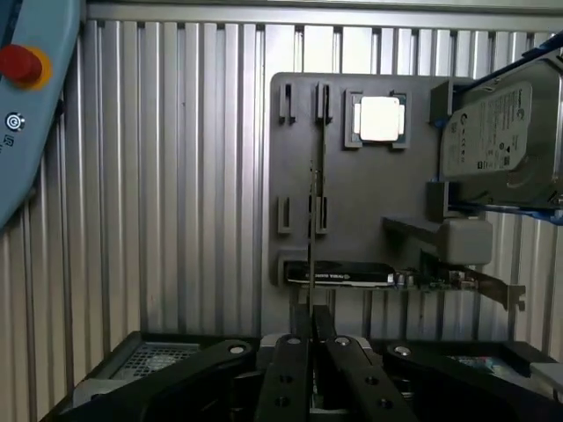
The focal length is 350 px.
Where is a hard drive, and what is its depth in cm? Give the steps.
Pixel: (501, 135)
Edge pixels: (501, 75), (501, 206)
Size in the image = 206 − 75 = 131 px
Physical size ≈ 9.8 cm
Distance = focal length × physical size ÷ size in the image = 350 × 9.8 ÷ 131 = 26.2 cm
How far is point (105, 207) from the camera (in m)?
0.36
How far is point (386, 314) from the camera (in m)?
0.37
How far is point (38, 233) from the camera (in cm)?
35.5
